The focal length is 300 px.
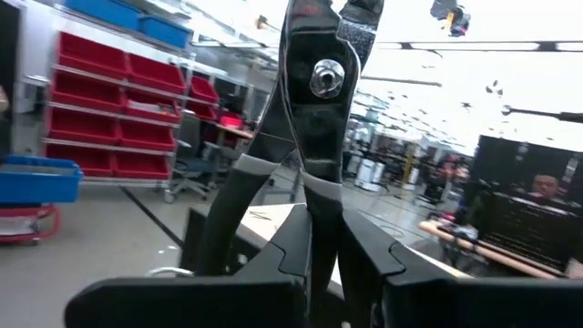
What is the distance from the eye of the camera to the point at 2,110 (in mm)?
1625

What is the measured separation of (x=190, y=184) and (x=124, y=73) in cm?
145.3

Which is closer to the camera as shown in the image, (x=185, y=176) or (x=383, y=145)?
(x=185, y=176)

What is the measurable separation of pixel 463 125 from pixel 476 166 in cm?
121.8

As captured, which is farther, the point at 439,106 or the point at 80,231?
the point at 439,106

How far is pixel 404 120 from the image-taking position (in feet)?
16.289

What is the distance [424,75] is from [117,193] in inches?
181.28

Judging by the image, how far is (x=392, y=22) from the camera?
3978 mm

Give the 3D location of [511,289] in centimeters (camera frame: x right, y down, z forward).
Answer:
(2.6, 1.5, 3.4)

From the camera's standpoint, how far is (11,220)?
196.8 centimetres

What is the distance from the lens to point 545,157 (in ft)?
10.007

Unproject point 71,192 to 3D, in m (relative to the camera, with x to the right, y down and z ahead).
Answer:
(-1.590, 0.196, 2.094)

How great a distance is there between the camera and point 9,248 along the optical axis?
1.987m

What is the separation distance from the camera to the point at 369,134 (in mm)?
5372

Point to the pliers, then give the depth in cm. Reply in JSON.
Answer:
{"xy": [310, 100], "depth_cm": 9.4}

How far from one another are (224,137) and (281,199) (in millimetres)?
1131

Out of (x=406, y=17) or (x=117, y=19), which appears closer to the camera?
(x=117, y=19)

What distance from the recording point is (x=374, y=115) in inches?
206.17
